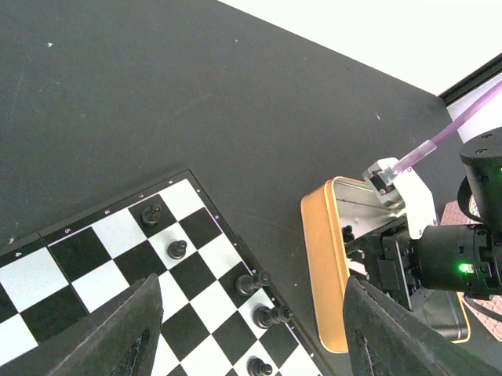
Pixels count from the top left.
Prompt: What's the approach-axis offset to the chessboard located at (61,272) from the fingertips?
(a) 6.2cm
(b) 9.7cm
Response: b

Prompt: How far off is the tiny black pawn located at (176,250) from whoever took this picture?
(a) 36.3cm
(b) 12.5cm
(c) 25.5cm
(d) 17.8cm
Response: c

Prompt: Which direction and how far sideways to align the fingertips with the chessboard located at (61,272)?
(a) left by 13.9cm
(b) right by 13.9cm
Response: a

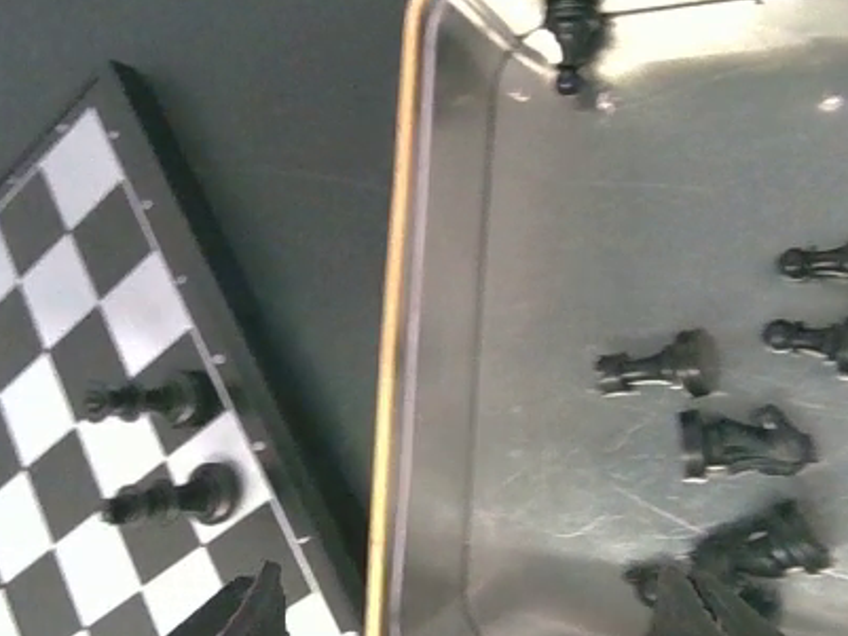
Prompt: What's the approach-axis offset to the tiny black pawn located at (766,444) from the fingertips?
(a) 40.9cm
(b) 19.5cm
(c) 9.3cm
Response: c

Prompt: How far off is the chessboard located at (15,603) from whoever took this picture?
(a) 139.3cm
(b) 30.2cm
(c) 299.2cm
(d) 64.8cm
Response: b

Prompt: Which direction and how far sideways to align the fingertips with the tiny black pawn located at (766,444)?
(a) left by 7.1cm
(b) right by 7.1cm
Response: b

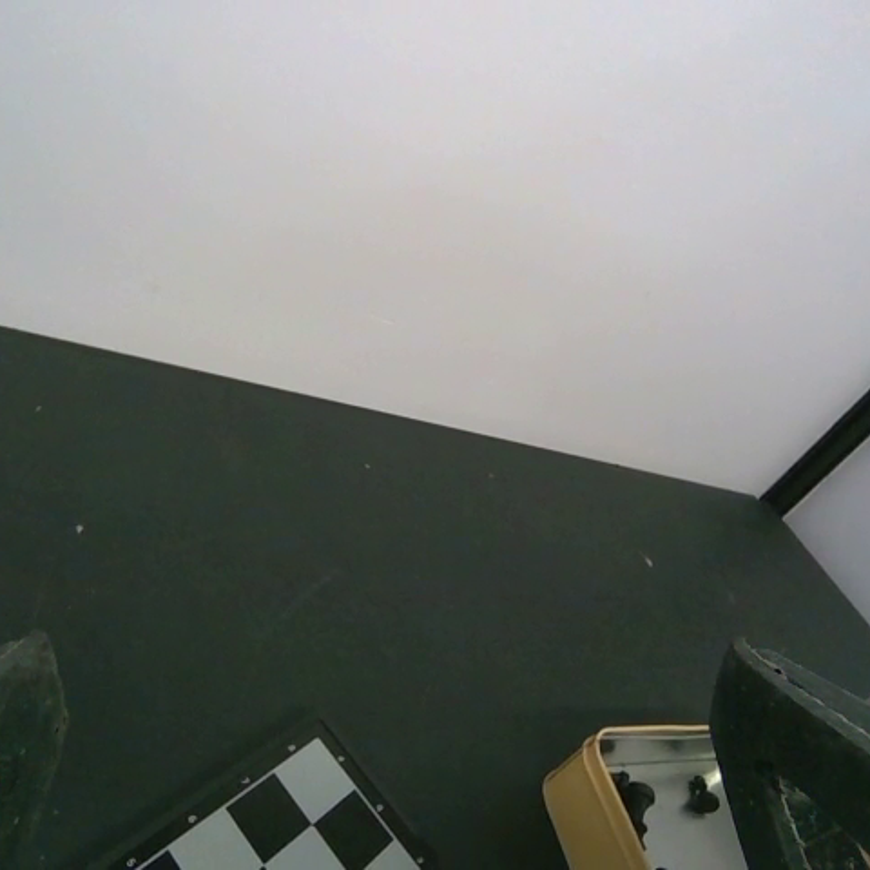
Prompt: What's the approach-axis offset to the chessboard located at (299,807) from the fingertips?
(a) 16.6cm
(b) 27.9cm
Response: a

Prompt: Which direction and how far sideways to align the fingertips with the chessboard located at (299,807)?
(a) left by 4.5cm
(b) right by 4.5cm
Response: a

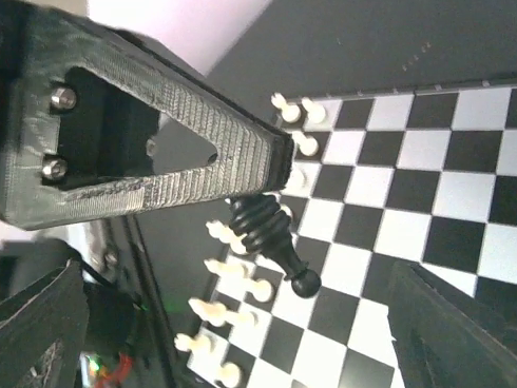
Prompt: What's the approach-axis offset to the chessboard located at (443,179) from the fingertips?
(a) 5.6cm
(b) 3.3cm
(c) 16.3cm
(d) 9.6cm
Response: c

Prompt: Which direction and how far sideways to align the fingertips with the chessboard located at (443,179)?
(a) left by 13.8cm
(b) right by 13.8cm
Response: b

